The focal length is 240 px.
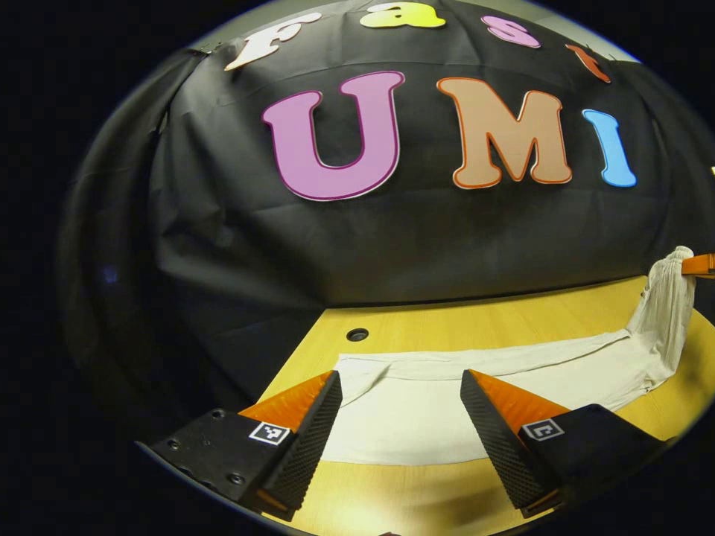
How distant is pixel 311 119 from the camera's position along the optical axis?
39.9 centimetres

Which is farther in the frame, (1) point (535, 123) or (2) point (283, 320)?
(2) point (283, 320)

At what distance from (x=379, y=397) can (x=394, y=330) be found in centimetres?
22.3

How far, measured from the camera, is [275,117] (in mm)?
400

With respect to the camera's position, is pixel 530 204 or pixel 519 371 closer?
pixel 519 371

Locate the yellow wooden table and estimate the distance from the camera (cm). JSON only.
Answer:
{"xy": [506, 327], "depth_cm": 43.2}

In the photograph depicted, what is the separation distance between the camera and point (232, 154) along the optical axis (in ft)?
1.46

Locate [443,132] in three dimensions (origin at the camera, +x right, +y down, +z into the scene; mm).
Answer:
(152, -303, 370)

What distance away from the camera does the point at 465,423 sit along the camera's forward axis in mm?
233

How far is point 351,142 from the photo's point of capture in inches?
16.37

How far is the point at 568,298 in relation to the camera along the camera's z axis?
453 millimetres

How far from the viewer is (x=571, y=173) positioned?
33.7cm

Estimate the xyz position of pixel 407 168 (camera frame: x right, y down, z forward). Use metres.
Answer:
(0.090, -0.223, 0.424)

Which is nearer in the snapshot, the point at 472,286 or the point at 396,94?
the point at 396,94

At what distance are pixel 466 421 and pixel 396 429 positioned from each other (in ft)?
0.32

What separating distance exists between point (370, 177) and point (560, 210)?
17.55 inches

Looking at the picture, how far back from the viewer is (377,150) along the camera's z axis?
0.41m

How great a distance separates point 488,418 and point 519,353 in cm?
36.8
